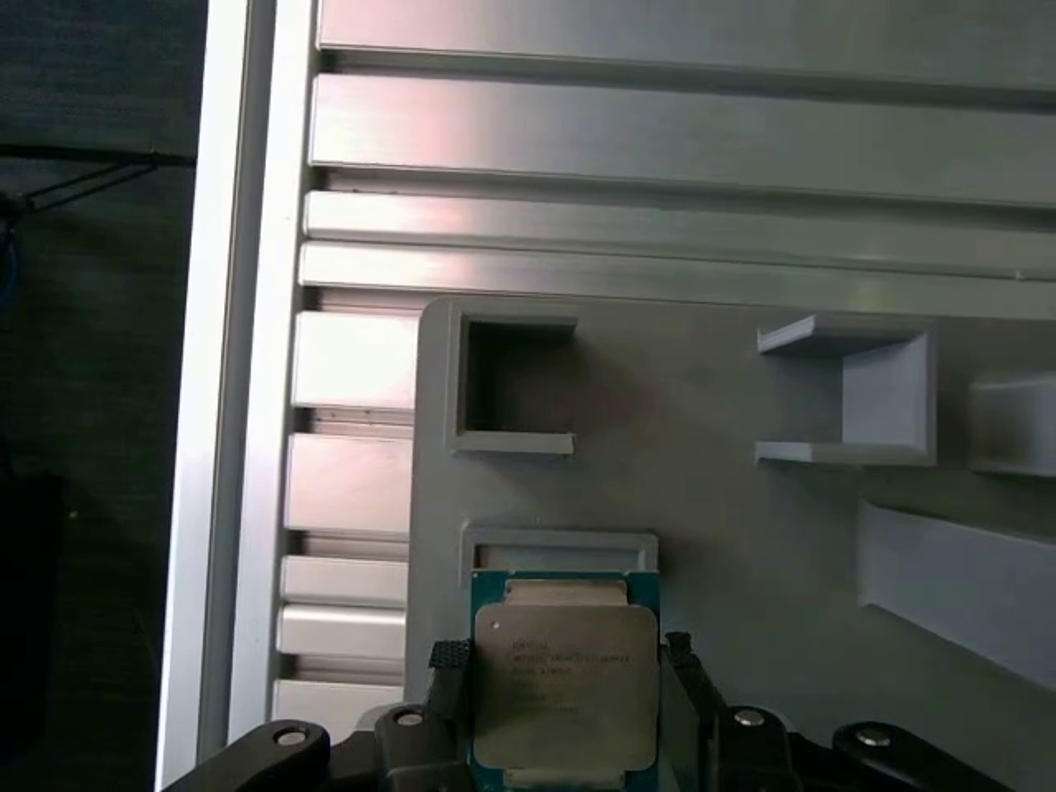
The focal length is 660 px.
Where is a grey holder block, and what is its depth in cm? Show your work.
Location: (881, 355)
Edge pixels: (845, 317), (845, 464)
Apparent span = 464 - 317 = 147 px
Physical span ≈ 3.8 cm
Distance = focal length × physical span / apparent span = 660 × 3.8 / 147 = 17.1 cm
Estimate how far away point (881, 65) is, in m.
0.217
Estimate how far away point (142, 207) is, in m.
1.084
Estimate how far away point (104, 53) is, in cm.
110.0
